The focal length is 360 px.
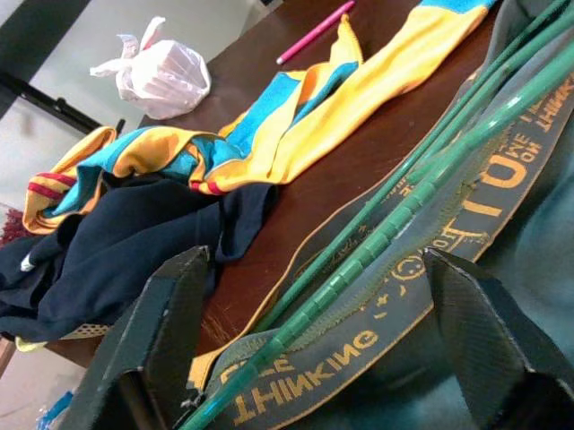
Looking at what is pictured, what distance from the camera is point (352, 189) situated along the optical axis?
0.925 ft

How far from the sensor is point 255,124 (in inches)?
17.70

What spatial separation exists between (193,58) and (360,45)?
41.4 centimetres

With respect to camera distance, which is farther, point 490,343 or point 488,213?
point 488,213

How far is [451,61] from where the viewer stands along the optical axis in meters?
0.27

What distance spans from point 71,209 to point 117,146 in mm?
102

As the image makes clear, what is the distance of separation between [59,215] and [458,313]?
47.2 centimetres

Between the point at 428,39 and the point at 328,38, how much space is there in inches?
7.38

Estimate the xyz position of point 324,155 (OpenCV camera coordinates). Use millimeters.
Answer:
(35, -50, 332)

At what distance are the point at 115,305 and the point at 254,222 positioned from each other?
143 mm

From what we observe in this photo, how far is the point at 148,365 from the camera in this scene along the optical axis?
0.06 m

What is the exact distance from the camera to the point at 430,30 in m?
0.30

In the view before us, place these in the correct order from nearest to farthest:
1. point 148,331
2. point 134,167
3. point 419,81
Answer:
point 148,331
point 419,81
point 134,167

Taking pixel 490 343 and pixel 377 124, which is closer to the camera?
pixel 490 343

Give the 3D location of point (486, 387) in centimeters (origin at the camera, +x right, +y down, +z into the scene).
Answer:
(4.3, 3.8, 7.6)

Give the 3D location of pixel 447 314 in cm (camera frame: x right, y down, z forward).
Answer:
(4.4, 2.9, 9.8)

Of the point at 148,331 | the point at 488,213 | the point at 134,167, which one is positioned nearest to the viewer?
the point at 148,331

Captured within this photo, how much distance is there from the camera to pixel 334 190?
0.30 m

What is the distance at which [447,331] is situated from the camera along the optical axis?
3.84 inches

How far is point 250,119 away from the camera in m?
0.47

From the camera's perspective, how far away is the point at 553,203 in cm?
15.9

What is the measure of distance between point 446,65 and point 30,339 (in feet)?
1.48

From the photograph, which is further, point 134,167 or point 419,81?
point 134,167
